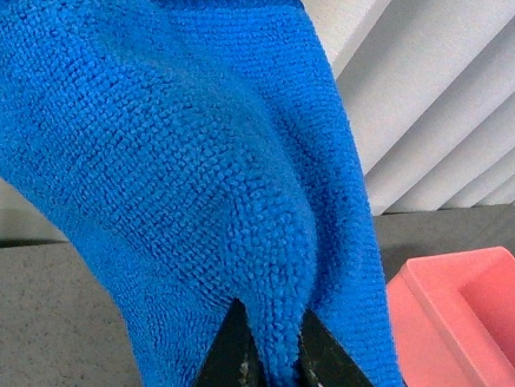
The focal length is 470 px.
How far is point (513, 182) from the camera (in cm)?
91.8
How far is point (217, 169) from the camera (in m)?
0.092
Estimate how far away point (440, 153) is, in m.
0.655
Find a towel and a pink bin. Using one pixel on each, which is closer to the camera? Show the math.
Towel: at (185, 181), depth ≈ 9.6 cm
Pink bin: at (480, 340), depth ≈ 71.2 cm
Comparison: 9.6 < 71.2
Closer to the camera: towel
